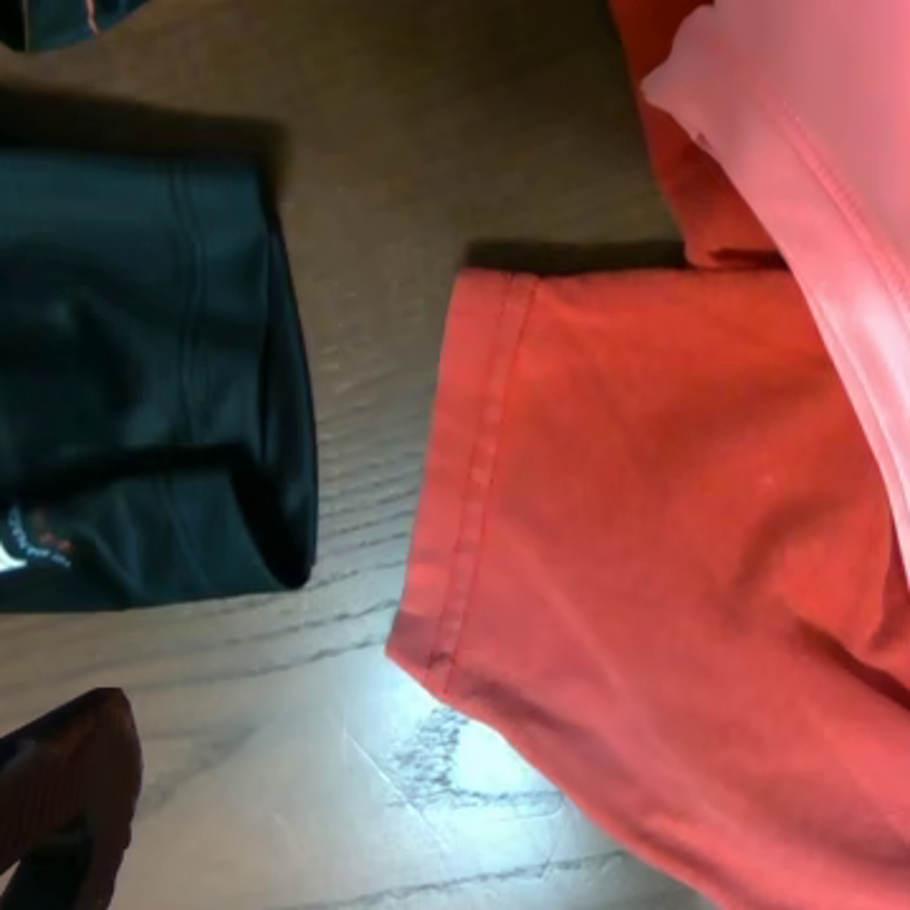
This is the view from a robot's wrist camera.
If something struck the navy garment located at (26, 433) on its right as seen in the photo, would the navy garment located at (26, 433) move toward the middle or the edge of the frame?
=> The edge
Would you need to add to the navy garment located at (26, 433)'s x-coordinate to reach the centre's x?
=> Yes
